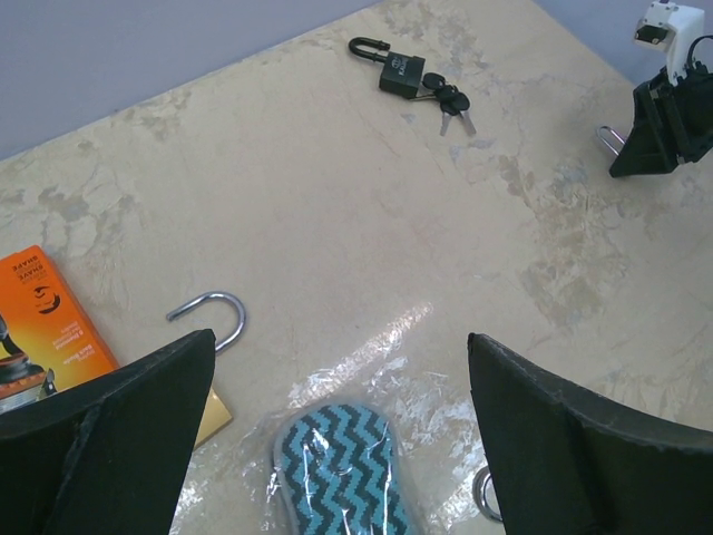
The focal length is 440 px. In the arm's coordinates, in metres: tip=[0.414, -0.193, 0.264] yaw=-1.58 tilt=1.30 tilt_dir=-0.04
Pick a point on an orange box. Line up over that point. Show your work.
Orange box: pixel (45, 323)
Going straight down, the gripper lands at: (316, 418)
Gap right in the picture ≈ -0.219 m
Gap up in the picture ≈ 0.070 m
Picture right, in the arm's axes = (cos(yaw), sin(yaw)) = (cos(-1.58), sin(-1.58)) = (-0.009, -1.000)
Picture up, in the arm's axes = (-sin(yaw), cos(yaw)) = (1.000, -0.009)
Move = gap right * picture right + gap up * picture up = -0.219 * (-0.009, -1.000) + 0.070 * (1.000, -0.009) = (0.072, 0.218) m
Target = tip + move = (0.414, -0.193) + (0.072, 0.218) = (0.486, 0.025) m
Length of the move = sqrt(0.072^2 + 0.218^2) = 0.230 m
Already lined up (within 0.02 m)? 0.230 >= 0.02, so no
